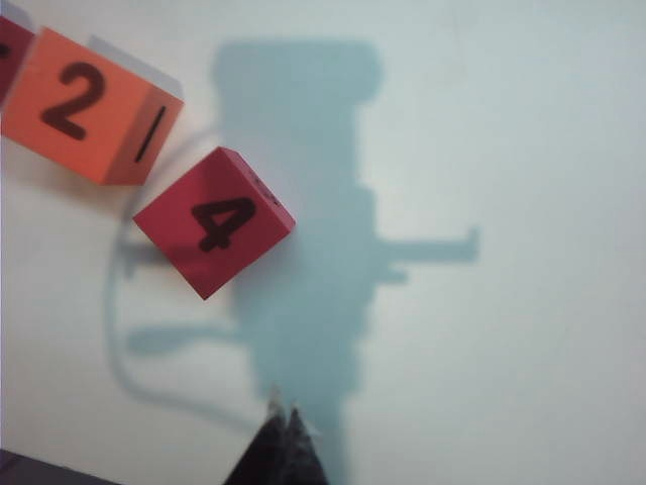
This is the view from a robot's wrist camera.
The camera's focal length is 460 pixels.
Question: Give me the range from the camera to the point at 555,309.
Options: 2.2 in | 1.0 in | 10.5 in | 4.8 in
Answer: 10.5 in

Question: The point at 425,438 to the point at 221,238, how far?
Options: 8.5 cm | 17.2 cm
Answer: 17.2 cm

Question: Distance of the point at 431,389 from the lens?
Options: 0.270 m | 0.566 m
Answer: 0.270 m

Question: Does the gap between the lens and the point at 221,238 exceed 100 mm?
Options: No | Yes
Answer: Yes

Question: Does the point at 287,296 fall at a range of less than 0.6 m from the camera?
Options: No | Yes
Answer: Yes

